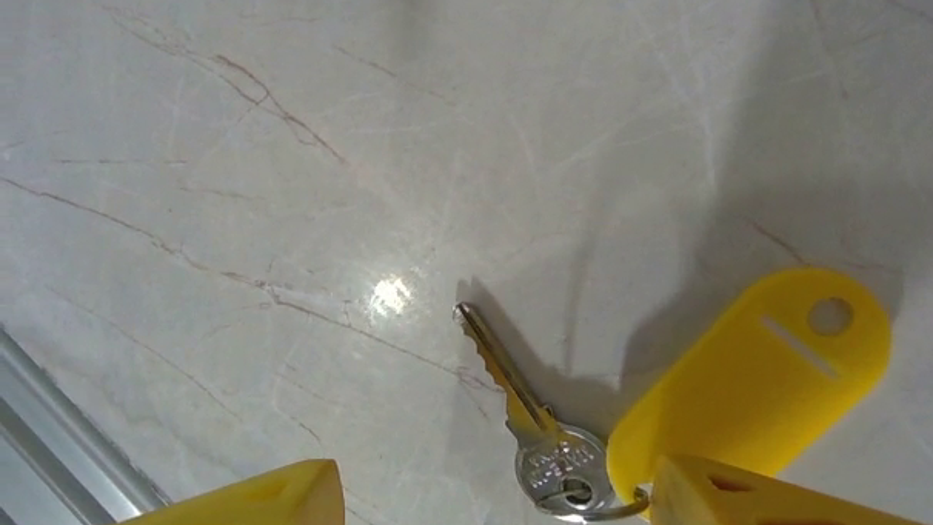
In 'from the camera, the oval yellow fob at [762, 362] is on the ___ of the key at [521, 413]', which option is incorrect, right or left? Return JSON. Answer: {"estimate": "left"}
If the oval yellow fob at [762, 362] were pushed straight toward the key at [521, 413], which way would it move from the camera's view, right or left? Return JSON. Answer: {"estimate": "left"}
